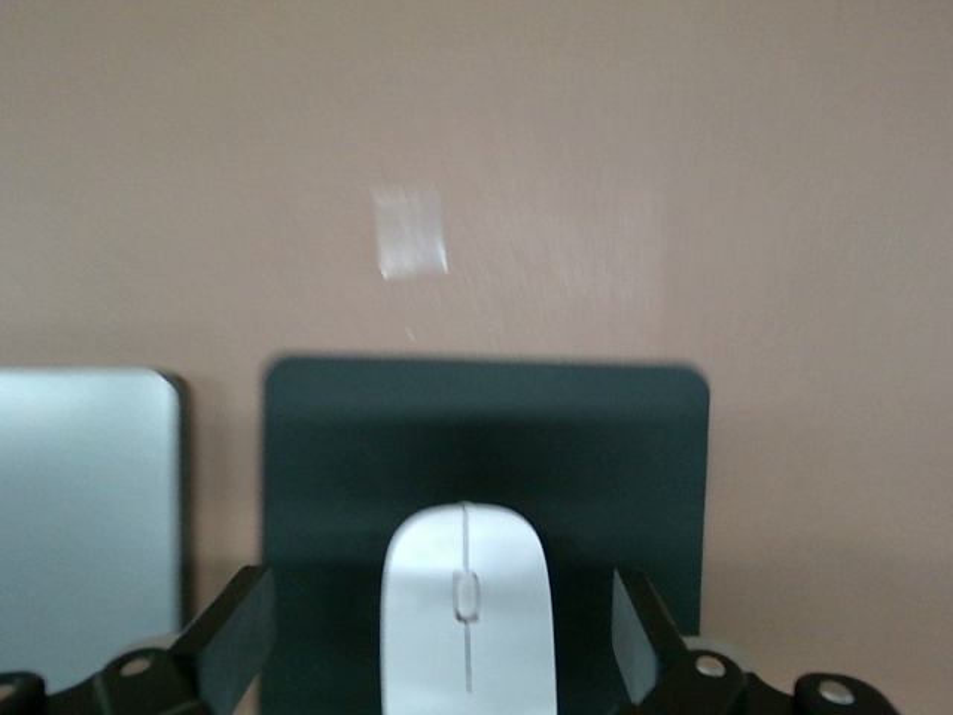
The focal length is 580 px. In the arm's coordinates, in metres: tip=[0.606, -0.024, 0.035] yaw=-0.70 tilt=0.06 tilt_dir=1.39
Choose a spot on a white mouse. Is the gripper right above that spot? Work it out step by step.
White mouse: at (465, 609)
Where the gripper would land: (453, 544)
Error right in the image: about 0.005 m
Error up in the image: about -0.020 m
Image right, in the arm's axes = (cos(yaw), sin(yaw)) = (cos(-0.70), sin(-0.70)) = (0.765, -0.644)
Image up, in the arm's axes = (-sin(yaw), cos(yaw)) = (0.644, 0.765)
Move = error right * image right + error up * image up = 0.005 * (0.765, -0.644) + (-0.020) * (0.644, 0.765) = (-0.009, -0.019) m
Goal = tip + move = (0.606, -0.024) + (-0.009, -0.019) = (0.597, -0.043) m
Distance to move = sqrt((-0.009)^2 + (-0.019)^2) = 0.021 m
Lined up (within 0.02 m)? 0.021 >= 0.02, so no
